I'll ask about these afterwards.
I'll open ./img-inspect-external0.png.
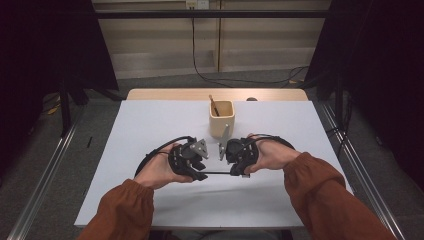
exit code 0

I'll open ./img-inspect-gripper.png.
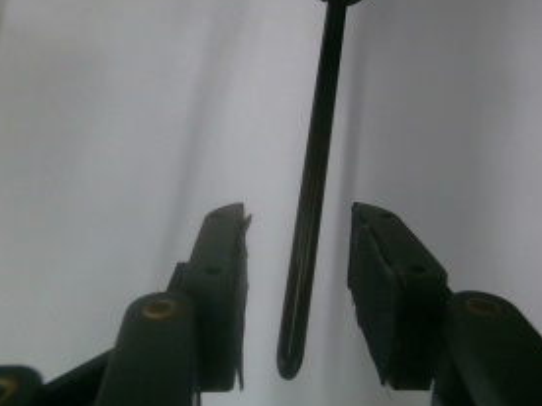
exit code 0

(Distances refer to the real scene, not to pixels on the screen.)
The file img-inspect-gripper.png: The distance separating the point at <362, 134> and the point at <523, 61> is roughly 0.087 meters.
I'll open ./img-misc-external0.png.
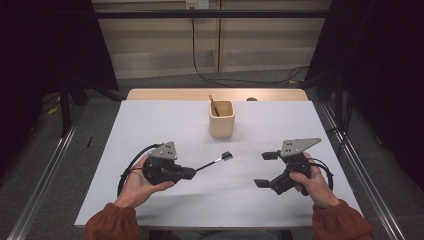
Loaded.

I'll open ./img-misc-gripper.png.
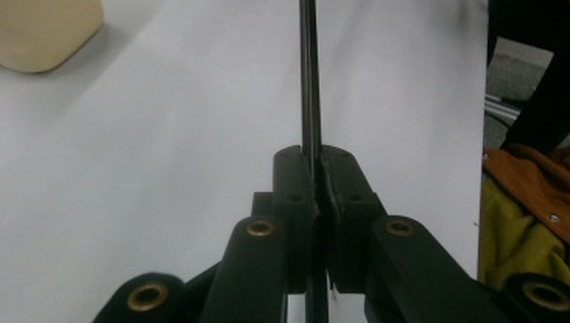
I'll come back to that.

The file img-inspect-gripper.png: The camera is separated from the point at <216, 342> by 0.074 meters.
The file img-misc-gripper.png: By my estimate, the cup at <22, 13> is 0.192 meters from the camera.
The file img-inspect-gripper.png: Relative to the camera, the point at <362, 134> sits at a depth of 0.196 meters.
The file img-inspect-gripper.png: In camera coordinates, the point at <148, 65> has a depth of 0.202 meters.
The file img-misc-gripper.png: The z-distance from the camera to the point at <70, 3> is 0.220 meters.
